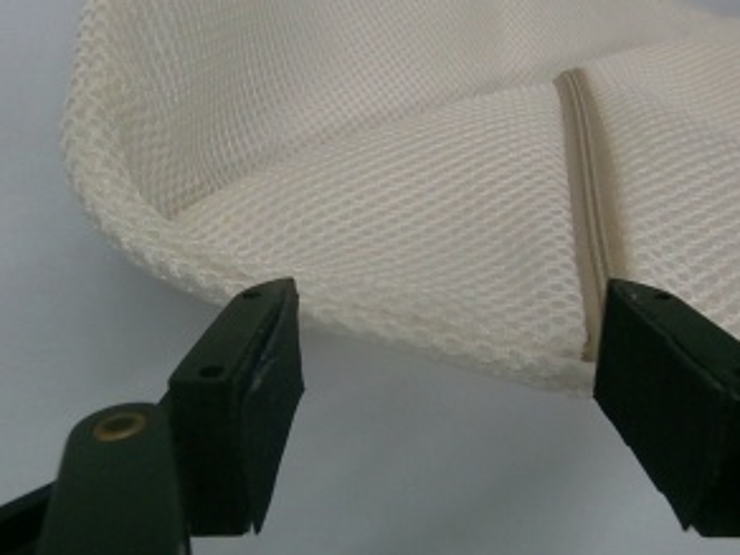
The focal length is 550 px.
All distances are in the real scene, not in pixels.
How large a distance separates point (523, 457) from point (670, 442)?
13.0 cm

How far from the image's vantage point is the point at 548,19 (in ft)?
1.000

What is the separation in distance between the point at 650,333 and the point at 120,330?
15.2cm

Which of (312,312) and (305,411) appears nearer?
(312,312)

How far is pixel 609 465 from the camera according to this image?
0.684 ft

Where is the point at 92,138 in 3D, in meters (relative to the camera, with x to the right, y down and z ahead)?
(-0.060, -0.030, 0.123)

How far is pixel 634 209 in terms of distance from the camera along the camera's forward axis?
0.532 feet

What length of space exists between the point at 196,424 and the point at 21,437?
0.385 ft

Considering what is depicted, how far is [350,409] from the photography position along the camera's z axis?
18.7 centimetres

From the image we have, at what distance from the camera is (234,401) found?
6.9 cm

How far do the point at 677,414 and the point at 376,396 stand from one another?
12.4 cm

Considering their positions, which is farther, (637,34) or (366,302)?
(637,34)

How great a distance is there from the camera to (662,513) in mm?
208

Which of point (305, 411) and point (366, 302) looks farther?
point (305, 411)

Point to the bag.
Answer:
[467,196]

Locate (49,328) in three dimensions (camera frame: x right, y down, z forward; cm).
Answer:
(-9.6, 1.5, 16.9)

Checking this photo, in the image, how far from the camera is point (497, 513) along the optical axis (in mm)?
188

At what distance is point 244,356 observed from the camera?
75mm
